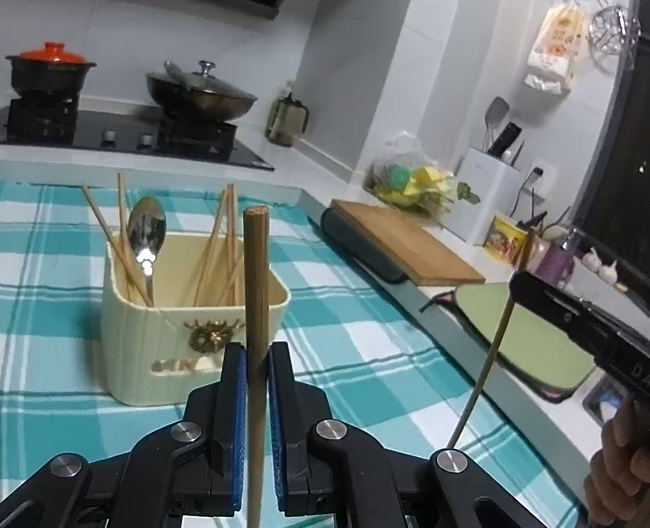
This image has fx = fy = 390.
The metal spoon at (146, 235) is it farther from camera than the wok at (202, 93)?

No.

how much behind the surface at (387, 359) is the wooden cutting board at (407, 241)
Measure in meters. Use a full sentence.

Subtracting the depth of the surface at (387, 359) from that of the wooden cutting board at (407, 241) gives 0.234 meters.

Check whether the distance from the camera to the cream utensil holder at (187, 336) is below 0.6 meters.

Yes.

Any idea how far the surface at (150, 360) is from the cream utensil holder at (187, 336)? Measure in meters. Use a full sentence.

The direct distance between the surface at (150, 360) and the cream utensil holder at (187, 336) works out to 0.039 meters.

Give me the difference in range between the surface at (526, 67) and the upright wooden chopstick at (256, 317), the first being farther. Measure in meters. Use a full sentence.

Taking the upright wooden chopstick at (256, 317) as the reference, the surface at (526, 67) is farther away by 0.812 meters.

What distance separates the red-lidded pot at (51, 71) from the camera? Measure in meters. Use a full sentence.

The distance between the lens and the red-lidded pot at (51, 71) is 0.648 meters.

